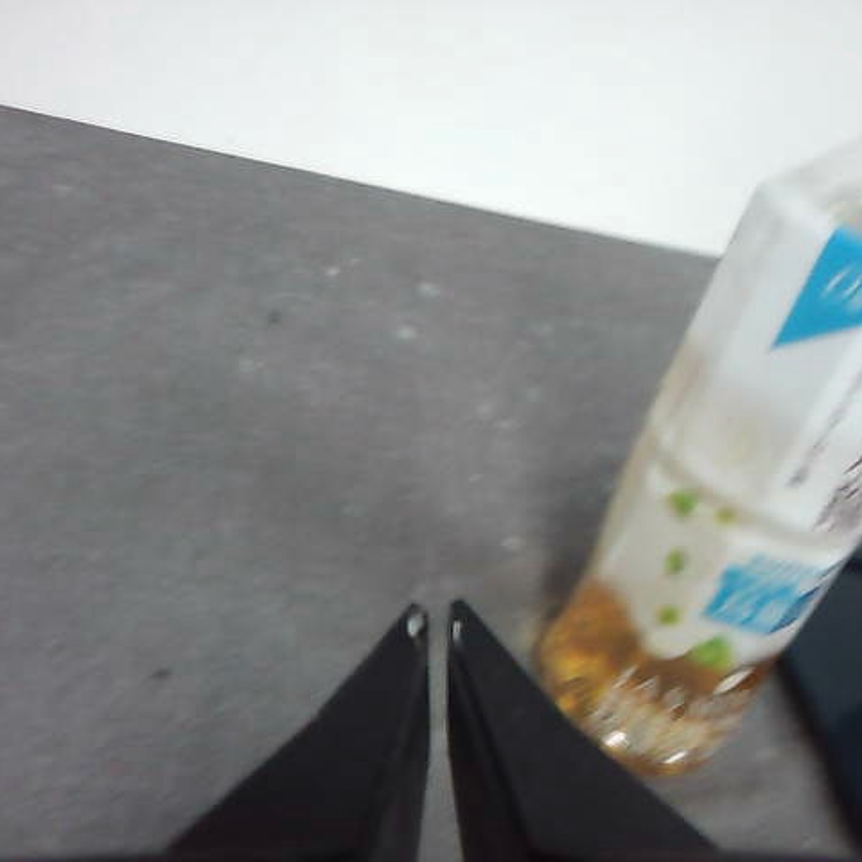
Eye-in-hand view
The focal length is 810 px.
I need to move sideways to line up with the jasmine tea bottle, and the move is 7.9 cm to the right.
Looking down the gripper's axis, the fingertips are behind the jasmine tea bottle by 7.3 cm.
